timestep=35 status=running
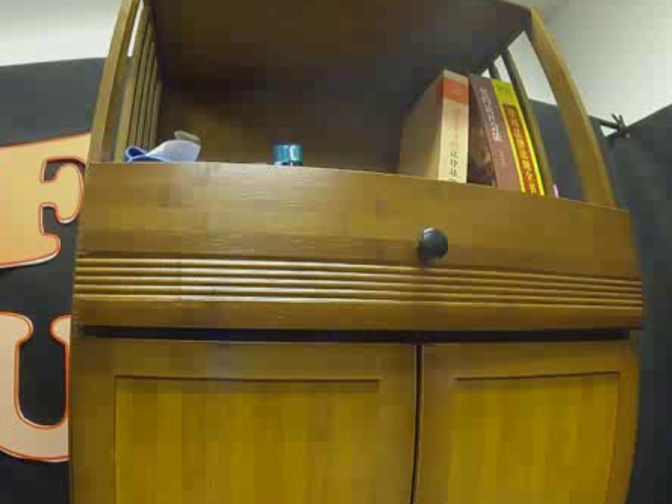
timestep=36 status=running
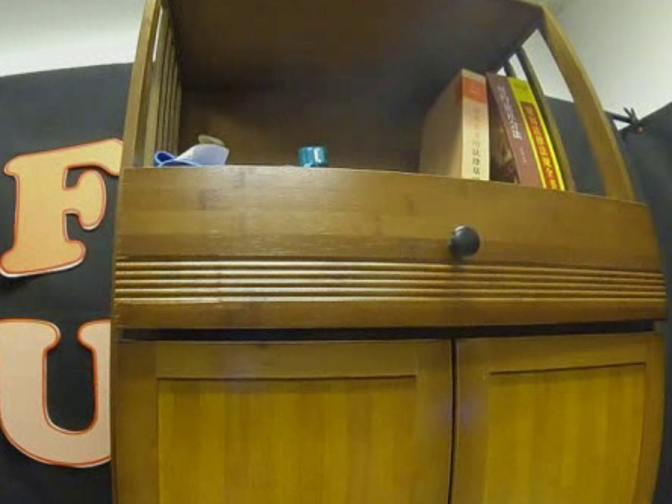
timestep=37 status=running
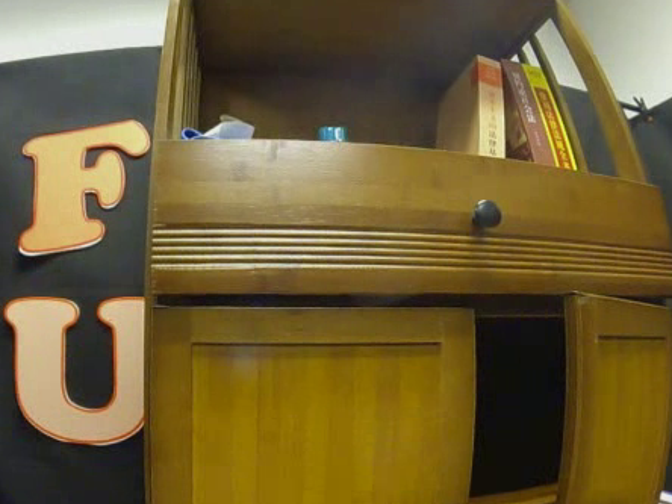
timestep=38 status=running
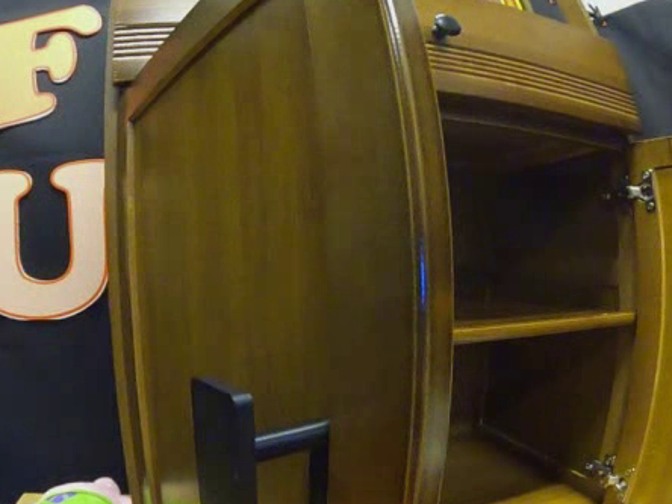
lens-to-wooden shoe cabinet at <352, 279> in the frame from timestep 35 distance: 38.2 centimeters
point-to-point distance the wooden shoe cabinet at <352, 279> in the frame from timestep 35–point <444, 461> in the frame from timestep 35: 19.7 centimeters
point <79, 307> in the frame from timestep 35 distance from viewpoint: 31.7 centimeters
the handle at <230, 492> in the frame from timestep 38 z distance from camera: 10.4 centimeters
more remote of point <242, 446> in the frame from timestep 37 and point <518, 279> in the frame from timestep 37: point <518, 279> in the frame from timestep 37
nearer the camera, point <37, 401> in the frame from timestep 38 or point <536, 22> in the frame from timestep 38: point <536, 22> in the frame from timestep 38
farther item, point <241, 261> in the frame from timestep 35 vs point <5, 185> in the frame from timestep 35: point <5, 185> in the frame from timestep 35
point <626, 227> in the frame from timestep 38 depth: 49.9 centimeters
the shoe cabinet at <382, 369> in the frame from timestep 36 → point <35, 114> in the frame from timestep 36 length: 102.6 centimeters
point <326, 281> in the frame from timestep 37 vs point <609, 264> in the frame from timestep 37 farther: point <609, 264> in the frame from timestep 37
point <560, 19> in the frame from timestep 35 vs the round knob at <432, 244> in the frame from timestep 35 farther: point <560, 19> in the frame from timestep 35
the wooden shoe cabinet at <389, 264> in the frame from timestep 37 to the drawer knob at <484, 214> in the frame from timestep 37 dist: 10.5 centimeters
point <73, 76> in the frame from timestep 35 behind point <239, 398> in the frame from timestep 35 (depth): 61.6 centimeters
